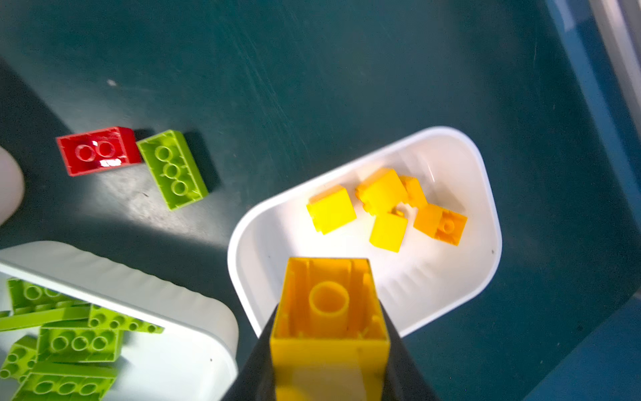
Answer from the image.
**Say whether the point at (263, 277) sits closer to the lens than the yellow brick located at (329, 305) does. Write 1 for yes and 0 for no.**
0

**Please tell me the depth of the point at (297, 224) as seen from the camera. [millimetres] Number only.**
247

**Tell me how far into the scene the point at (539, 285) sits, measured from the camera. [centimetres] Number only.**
31.3

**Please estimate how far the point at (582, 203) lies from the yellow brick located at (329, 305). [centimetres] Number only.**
42.2

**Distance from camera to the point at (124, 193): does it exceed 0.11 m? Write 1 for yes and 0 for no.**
1

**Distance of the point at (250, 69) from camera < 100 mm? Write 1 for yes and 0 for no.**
0

